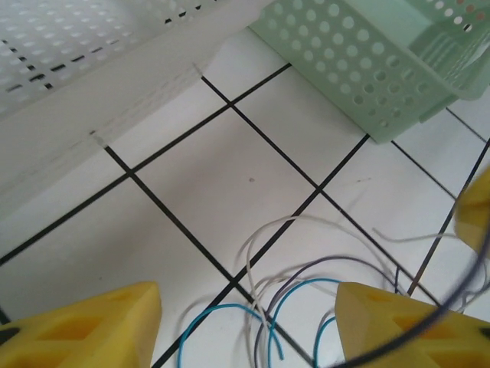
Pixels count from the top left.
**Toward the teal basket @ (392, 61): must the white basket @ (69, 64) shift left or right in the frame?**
right

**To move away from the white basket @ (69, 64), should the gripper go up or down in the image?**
down

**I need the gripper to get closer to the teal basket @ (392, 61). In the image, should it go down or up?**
up

